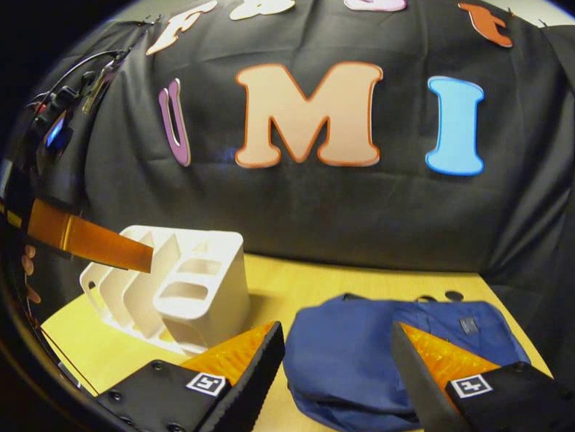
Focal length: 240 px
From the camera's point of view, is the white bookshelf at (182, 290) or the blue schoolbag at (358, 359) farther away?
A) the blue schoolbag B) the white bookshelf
B
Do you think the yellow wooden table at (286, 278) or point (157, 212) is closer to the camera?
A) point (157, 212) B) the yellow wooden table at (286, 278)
B
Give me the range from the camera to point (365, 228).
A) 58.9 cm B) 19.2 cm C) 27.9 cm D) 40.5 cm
A
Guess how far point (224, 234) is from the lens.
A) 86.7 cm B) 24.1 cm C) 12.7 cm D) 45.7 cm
D
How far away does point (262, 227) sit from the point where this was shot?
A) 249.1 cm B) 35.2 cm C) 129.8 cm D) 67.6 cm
D
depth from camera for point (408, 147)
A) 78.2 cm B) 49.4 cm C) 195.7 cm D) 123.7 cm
B
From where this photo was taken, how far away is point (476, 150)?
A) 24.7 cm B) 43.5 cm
B
